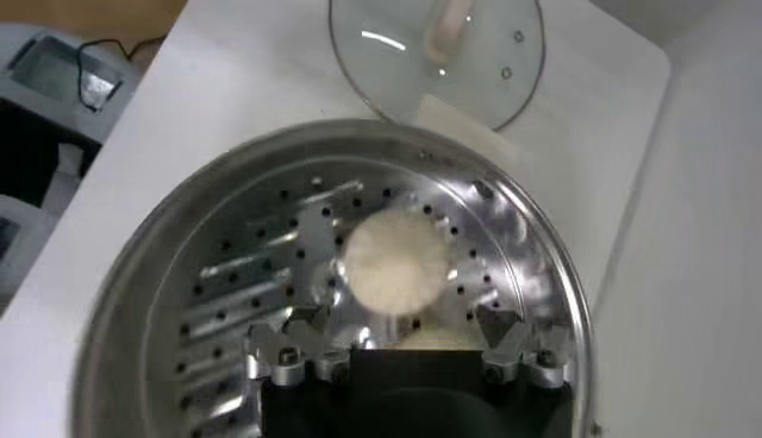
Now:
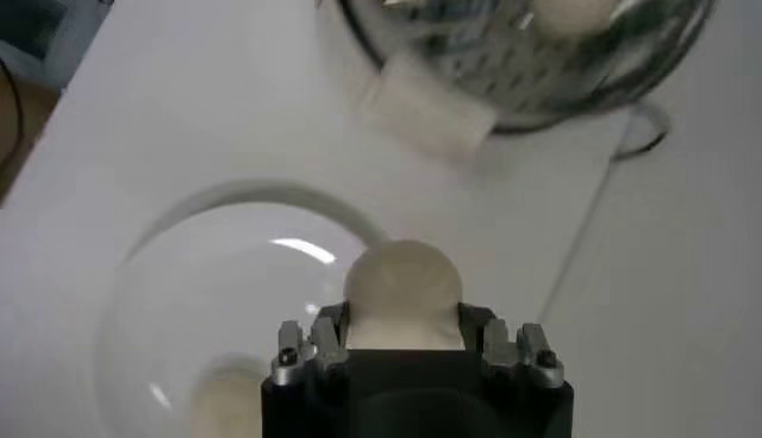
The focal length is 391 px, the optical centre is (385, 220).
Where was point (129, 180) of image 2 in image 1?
out of view
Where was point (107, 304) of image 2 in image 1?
out of view
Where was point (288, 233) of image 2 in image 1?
out of view
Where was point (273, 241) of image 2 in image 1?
out of view
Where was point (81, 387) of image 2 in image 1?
out of view
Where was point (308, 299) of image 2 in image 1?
out of view
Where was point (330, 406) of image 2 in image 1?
on the gripper
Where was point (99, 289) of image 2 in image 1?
out of view
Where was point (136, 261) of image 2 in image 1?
out of view
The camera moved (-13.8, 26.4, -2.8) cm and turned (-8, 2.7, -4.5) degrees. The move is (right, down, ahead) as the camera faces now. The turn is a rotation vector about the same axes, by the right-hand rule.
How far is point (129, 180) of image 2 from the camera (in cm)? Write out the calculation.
Match in image 1: out of view, so can't triangulate
Estimated depth: about 39.8 cm
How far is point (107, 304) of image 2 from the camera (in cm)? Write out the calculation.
Match in image 1: out of view, so can't triangulate
Estimated depth: about 39.3 cm
